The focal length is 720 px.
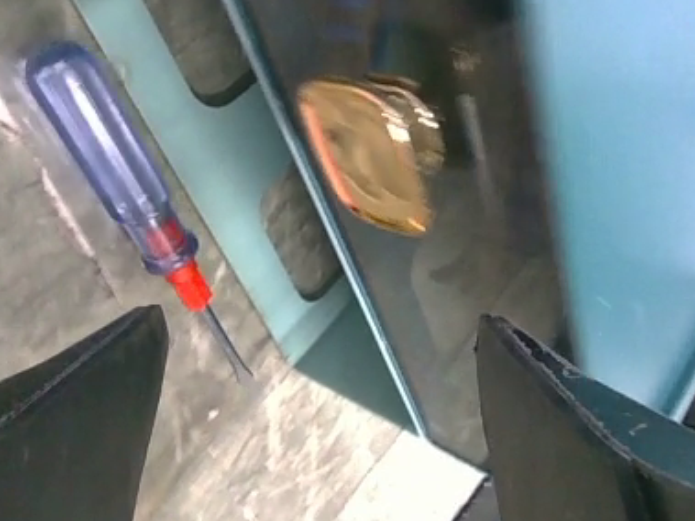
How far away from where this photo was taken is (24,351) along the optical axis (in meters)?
0.242

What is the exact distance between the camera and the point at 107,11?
22.5cm

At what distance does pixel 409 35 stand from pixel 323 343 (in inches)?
8.65

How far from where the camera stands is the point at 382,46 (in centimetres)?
14.2

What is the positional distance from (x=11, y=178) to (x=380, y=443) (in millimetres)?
273

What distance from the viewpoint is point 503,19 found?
0.118 meters

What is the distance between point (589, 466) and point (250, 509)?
0.299m

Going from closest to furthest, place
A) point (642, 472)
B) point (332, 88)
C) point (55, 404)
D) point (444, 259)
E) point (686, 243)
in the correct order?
point (642, 472) → point (55, 404) → point (332, 88) → point (444, 259) → point (686, 243)

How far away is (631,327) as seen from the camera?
203 millimetres

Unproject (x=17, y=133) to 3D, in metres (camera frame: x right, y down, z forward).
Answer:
(-0.102, -0.039, 0.219)

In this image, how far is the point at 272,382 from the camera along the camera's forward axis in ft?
1.112

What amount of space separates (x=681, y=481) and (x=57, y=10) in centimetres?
21.6

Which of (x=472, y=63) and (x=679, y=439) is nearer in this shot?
(x=679, y=439)

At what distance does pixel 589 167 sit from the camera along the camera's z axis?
0.495ft

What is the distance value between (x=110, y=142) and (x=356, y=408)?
0.226 meters

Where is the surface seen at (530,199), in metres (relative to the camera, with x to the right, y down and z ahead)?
(0.037, -0.013, 0.146)

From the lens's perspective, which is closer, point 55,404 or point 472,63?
point 55,404

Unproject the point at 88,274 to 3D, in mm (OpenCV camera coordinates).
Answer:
(-91, 5, 252)

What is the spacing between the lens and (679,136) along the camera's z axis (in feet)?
0.620

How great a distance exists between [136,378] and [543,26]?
93 mm

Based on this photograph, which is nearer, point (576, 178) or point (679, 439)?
point (679, 439)

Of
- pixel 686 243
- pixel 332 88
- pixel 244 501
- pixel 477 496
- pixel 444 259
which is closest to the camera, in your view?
pixel 332 88

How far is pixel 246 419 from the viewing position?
0.333 metres
